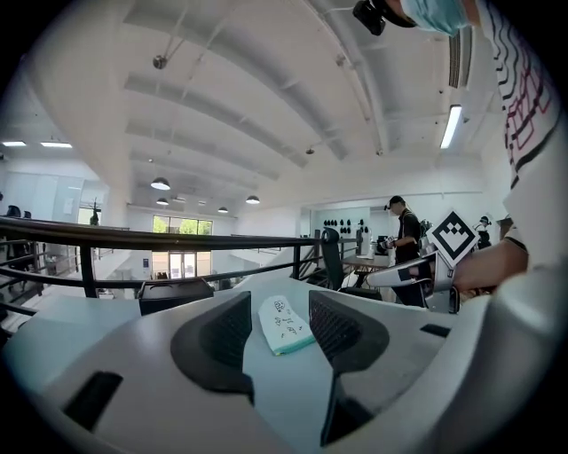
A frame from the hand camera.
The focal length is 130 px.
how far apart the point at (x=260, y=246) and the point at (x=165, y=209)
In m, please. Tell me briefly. ~6.425 m
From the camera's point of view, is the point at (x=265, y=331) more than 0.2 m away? yes
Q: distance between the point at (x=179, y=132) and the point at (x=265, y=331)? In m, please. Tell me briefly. roughly 4.770 m
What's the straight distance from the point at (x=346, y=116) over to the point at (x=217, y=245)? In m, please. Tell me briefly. About 3.681 m.
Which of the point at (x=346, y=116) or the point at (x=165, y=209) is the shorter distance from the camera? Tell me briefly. I'd say the point at (x=346, y=116).
